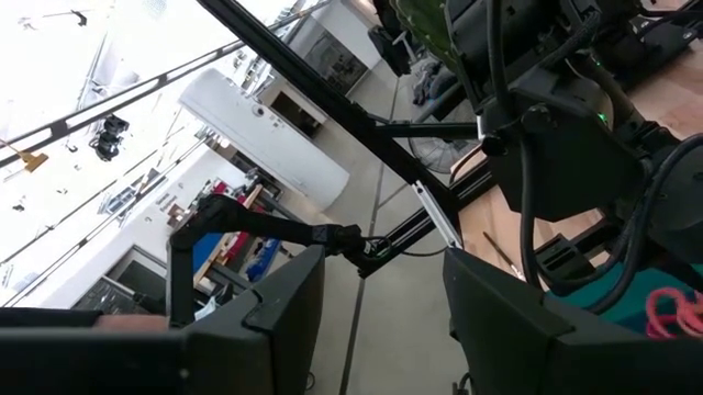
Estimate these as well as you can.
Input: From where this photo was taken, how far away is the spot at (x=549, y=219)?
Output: 20 cm.
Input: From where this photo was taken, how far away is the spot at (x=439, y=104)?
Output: 104 cm.
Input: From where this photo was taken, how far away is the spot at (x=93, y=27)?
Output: 319 cm.
